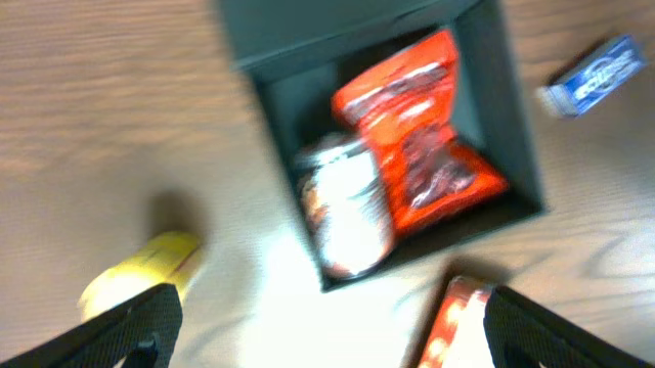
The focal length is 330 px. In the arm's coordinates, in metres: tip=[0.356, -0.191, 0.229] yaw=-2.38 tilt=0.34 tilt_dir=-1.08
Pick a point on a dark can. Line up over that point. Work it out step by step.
Dark can: at (340, 185)
Where the gripper would land: (308, 198)
Gap right in the picture ≈ 0.024 m
Gap up in the picture ≈ 0.012 m
Picture right, in the arm's axes = (cos(yaw), sin(yaw)) = (cos(-2.38), sin(-2.38)) = (-0.724, -0.690)
Picture up, in the arm's axes = (-sin(yaw), cos(yaw)) = (0.690, -0.724)
Move = gap right · picture right + gap up · picture up = 0.024 · (-0.724, -0.690) + 0.012 · (0.690, -0.724) = (-0.009, -0.025) m
Target = tip + move = (0.356, -0.191) + (-0.009, -0.025) = (0.347, -0.216) m
Length of the move = √((-0.009)² + (-0.025)²) = 0.027 m
Lined up already (within 0.02 m)? 0.027 ≥ 0.02, so no
